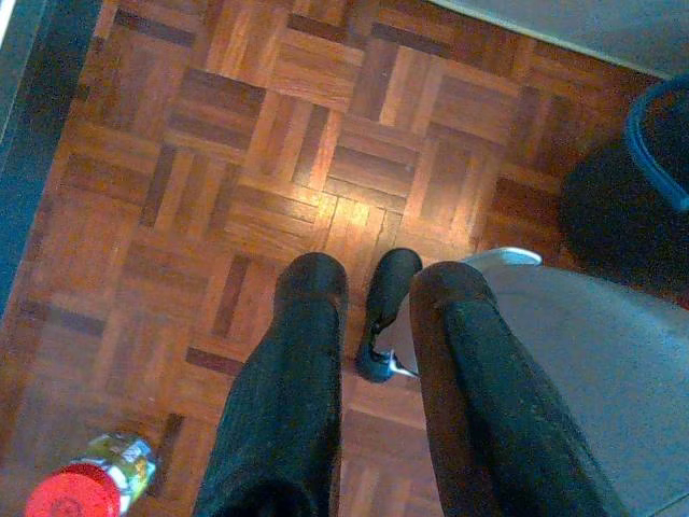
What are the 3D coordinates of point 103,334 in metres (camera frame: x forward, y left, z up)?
(0.627, 0.354, -0.111)

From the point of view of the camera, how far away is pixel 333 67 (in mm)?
638

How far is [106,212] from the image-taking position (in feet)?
2.058

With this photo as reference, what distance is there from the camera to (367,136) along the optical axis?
2.096 ft

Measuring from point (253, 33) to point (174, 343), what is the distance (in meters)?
0.469

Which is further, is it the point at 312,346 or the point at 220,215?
the point at 220,215

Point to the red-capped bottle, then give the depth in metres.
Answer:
(92, 491), 0.514 metres

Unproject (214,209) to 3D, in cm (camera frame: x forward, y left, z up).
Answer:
(63.1, 19.2, 7.1)

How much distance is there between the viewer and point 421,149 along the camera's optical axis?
64.1 centimetres

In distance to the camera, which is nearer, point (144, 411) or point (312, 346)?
point (312, 346)

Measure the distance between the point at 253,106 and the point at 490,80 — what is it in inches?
13.98

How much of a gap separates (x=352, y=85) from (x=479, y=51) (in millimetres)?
198

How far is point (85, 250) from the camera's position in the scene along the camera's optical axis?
626mm

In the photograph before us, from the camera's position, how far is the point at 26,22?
0.527m

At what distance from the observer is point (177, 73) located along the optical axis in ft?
2.075

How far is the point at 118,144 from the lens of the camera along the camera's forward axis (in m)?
0.628

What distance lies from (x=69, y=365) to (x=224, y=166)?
14.50 inches
